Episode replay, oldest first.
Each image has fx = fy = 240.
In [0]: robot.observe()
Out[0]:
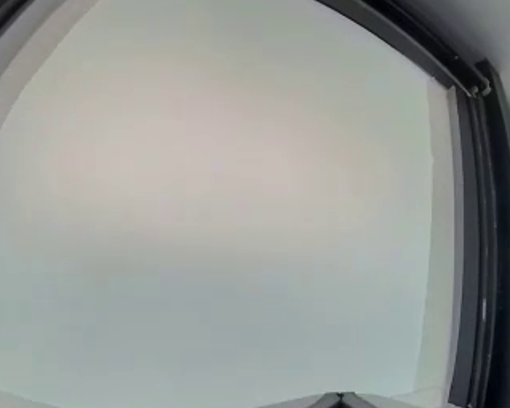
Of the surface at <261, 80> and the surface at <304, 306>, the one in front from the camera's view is the surface at <304, 306>.
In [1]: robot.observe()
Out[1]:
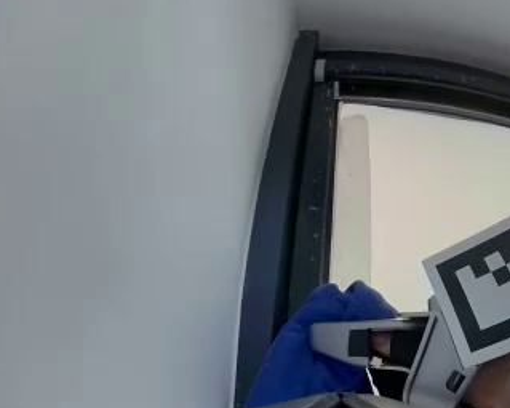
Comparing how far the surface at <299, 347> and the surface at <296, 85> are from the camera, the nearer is the surface at <299, 347>.
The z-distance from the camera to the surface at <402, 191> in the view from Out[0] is 36cm.
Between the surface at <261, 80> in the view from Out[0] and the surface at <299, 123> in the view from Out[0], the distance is 8cm.
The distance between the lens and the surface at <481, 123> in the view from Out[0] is 39cm.
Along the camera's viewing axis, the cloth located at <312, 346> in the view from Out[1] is 17cm out.
